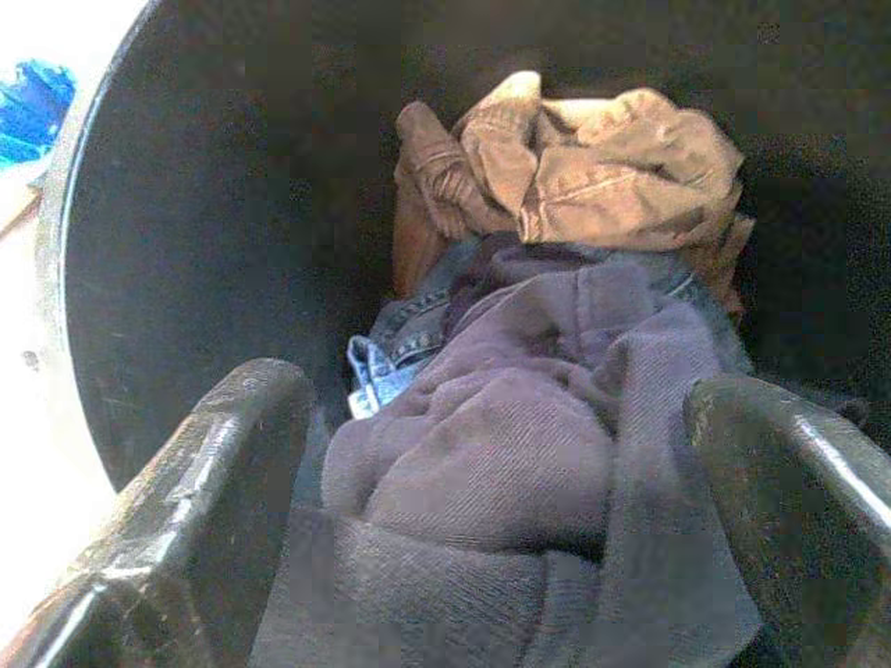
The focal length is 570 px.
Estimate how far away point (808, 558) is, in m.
0.07
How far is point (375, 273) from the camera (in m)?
0.39
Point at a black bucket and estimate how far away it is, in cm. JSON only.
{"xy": [217, 212], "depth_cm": 25.6}
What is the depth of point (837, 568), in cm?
6.5
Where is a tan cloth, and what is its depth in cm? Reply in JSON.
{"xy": [632, 170], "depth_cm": 29.7}
